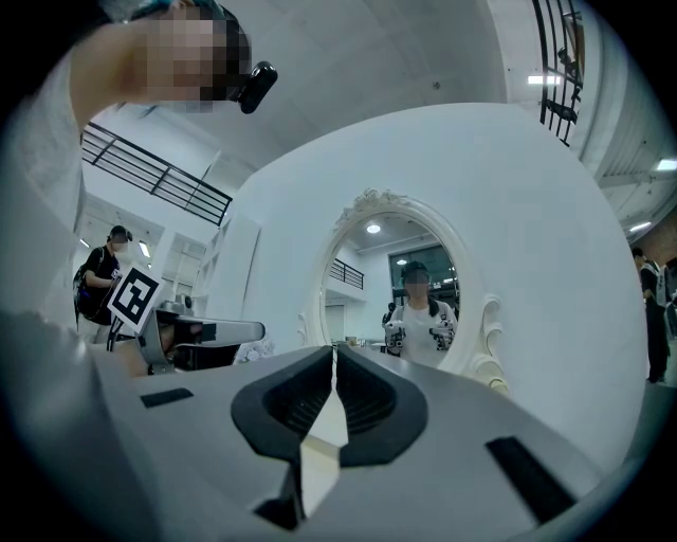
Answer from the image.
Need the closer of point (396, 124) and point (478, 347) to the camera.
Answer:
point (478, 347)
Please tell me whether point (280, 230) or point (445, 214) is farther from the camera.
Answer:
point (280, 230)
Which one is less deep in the scene, point (256, 264) or point (435, 158)?
Answer:
point (435, 158)
What distance is point (260, 242) from the camera at?
Answer:
112.2cm
